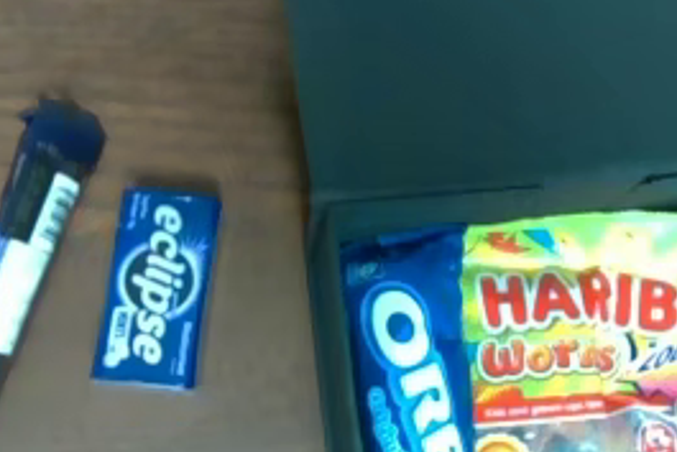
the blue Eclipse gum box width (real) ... 3.8 centimeters
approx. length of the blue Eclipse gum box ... 7.5 centimeters
